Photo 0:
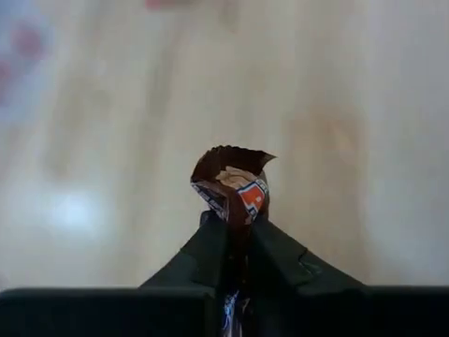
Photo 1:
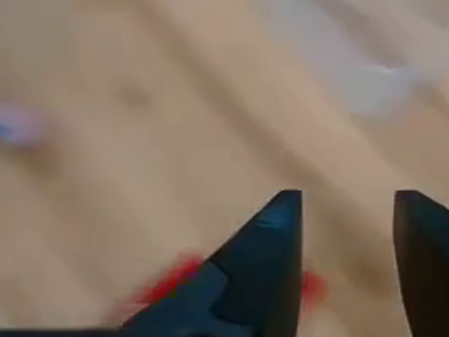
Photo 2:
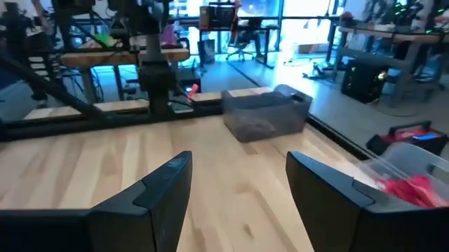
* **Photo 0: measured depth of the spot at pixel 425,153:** 154 millimetres
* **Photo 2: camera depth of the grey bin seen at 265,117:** 489 millimetres
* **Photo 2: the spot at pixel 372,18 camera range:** 2767 millimetres
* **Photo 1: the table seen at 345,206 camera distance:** 313 millimetres
